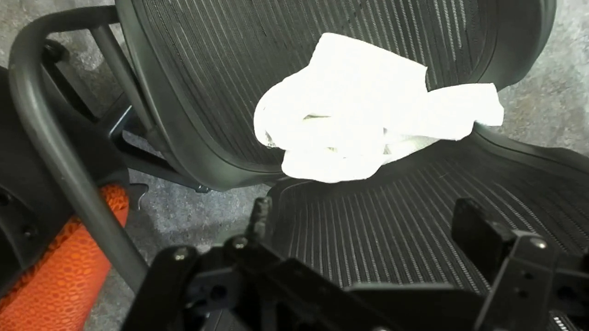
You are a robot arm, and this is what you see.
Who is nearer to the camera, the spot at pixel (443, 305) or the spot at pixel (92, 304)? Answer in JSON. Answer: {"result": "spot at pixel (443, 305)"}
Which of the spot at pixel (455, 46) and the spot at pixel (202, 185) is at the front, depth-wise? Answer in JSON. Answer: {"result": "spot at pixel (455, 46)"}
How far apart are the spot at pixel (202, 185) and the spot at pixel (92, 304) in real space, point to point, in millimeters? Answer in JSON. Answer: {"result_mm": 345}
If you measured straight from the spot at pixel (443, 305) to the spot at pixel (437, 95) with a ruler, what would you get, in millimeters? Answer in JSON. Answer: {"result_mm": 446}
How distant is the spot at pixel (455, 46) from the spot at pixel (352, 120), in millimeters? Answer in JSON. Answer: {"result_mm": 169}
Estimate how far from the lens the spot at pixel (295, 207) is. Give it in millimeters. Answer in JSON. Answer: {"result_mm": 525}
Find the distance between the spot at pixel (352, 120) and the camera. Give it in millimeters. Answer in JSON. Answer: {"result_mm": 470}
